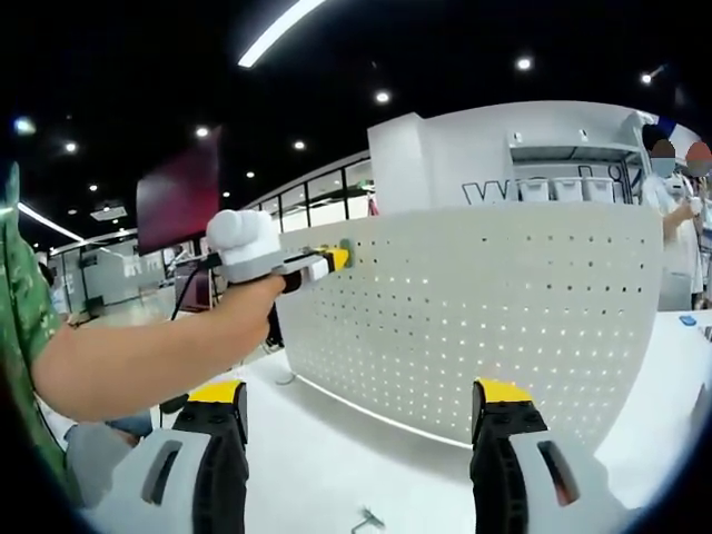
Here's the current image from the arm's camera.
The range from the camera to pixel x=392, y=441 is 0.336 meters.
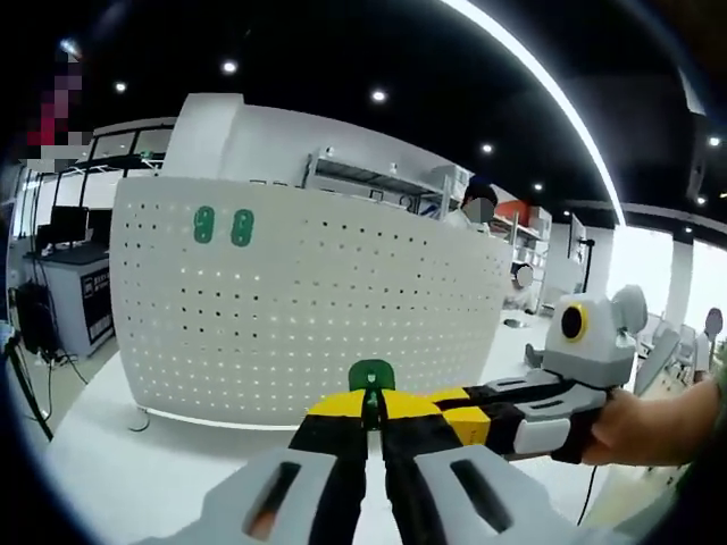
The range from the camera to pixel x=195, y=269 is 0.243 meters.
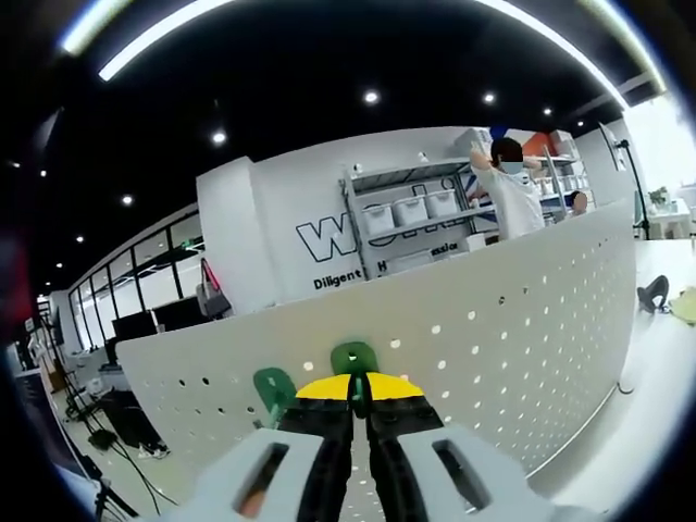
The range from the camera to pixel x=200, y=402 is 0.118 meters.
